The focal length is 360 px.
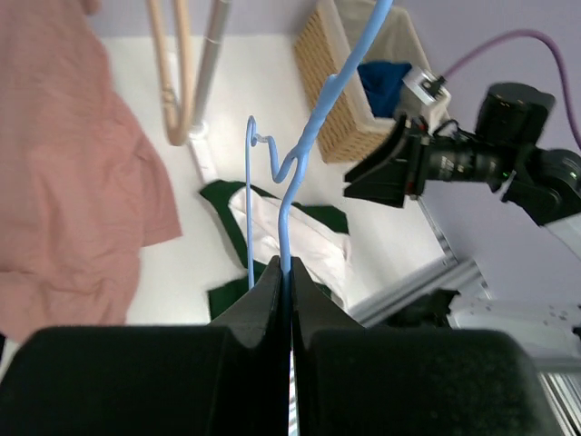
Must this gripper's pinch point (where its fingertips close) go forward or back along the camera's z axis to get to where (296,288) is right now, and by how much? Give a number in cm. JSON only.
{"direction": "back", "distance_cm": 4.3}

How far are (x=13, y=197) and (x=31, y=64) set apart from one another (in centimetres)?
17.0

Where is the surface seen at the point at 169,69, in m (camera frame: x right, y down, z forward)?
(-0.128, -0.159, 0.368)

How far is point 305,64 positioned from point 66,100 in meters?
0.562

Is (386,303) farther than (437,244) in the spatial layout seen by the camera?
No

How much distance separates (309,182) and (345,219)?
11.9 cm

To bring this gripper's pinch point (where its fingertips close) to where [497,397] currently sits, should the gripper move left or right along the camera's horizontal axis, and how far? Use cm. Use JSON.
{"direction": "right", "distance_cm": 2.0}

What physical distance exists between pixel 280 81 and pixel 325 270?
0.500 m

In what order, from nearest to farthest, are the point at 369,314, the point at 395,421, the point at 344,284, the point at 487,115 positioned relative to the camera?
the point at 395,421 → the point at 487,115 → the point at 344,284 → the point at 369,314

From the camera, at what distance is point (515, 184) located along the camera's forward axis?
407mm

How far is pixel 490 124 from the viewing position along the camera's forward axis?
41.2cm

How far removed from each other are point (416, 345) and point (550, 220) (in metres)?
0.476

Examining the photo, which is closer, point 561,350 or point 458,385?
point 458,385

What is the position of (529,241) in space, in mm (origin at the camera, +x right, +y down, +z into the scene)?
(549, 46, 809)

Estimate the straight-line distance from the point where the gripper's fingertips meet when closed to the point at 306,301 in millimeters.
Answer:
54

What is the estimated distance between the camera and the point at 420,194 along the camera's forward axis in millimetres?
457

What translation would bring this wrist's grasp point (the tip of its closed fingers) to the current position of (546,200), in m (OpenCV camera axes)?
(0.289, -0.043, 0.245)

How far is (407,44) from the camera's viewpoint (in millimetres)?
889

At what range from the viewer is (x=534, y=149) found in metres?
0.414

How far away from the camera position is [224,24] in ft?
1.566

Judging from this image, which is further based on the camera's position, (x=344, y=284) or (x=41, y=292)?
(x=344, y=284)

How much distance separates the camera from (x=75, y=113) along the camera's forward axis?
541mm

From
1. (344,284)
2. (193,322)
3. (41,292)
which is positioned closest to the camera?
(41,292)

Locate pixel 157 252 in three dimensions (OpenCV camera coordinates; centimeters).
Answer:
(-23.2, 5.5, 61.0)

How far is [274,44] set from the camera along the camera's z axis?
2.993 ft

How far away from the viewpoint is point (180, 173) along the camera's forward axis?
67.9cm

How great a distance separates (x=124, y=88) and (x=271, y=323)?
2.449ft
